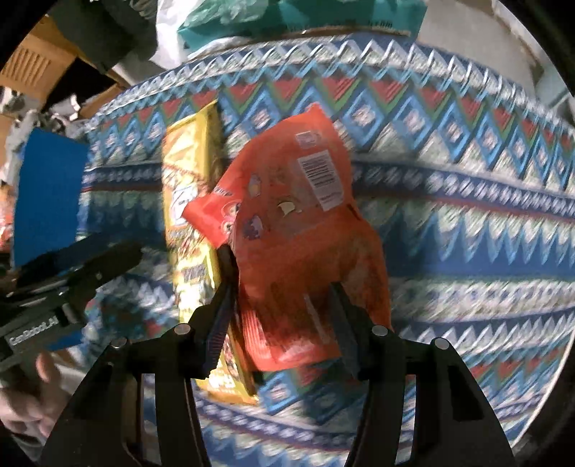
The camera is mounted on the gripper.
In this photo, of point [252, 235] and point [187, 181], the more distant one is point [187, 181].
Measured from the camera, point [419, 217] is 12.4 centimetres away.
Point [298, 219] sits 10.4 centimetres from the camera.
